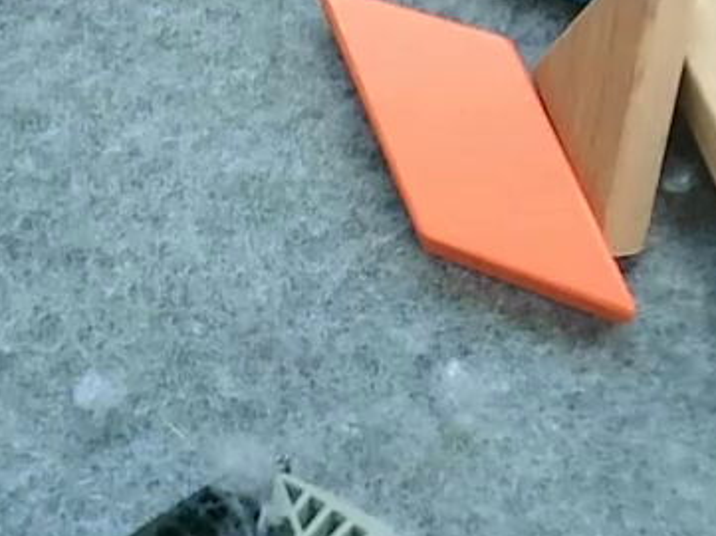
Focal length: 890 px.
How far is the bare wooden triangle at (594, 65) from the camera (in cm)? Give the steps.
Physical span ≈ 2.3 cm
Edges: (544, 54), (679, 84)
Span in pixels = √((679 - 544)² + (84 - 54)²) = 138 px
Depth = focal length · physical span / span in pixels = 890 · 2.3 / 138 = 14.8 cm
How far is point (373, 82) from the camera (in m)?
0.148
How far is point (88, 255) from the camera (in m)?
0.164
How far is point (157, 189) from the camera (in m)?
0.163
